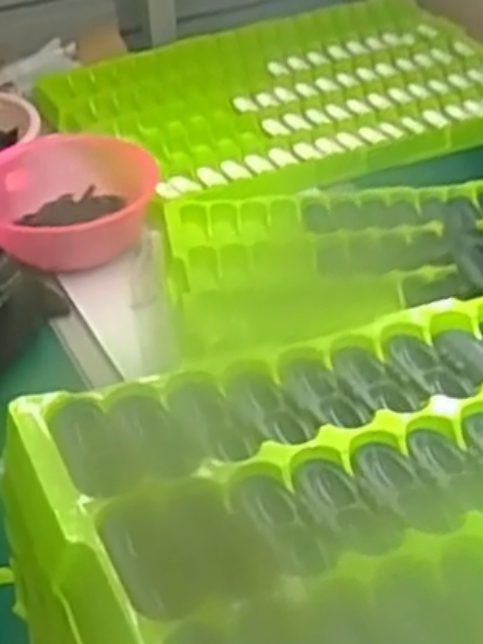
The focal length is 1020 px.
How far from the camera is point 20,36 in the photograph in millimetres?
1480

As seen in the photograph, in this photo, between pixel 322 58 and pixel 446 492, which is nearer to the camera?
pixel 446 492

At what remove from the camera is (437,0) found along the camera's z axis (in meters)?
1.64

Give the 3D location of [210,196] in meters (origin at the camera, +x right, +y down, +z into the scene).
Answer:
(-0.032, -0.127, 1.049)

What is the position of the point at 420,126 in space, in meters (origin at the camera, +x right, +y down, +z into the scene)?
(0.209, -0.227, 1.228)

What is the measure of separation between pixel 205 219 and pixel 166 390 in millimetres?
525

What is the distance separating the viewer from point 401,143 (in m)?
1.19

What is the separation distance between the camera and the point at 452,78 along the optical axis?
1308 mm

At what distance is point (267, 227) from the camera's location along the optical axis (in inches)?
41.14

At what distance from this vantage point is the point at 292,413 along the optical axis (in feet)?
1.65

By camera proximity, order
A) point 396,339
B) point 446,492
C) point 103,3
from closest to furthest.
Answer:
point 446,492 → point 396,339 → point 103,3

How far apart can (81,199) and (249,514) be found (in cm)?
70.6

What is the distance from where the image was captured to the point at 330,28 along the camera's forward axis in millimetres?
1390

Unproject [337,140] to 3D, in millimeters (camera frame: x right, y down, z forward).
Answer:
(110, -208, 1202)

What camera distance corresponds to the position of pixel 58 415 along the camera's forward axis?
49.7 centimetres

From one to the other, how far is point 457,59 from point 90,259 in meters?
0.60

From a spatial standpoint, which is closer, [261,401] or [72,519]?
[72,519]

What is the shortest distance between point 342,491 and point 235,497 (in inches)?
1.96

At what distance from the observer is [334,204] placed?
1.08 meters

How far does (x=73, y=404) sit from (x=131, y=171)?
2.043ft

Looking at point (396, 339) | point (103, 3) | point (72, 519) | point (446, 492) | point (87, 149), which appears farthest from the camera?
point (103, 3)

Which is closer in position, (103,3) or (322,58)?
(322,58)

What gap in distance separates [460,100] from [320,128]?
18.3 cm
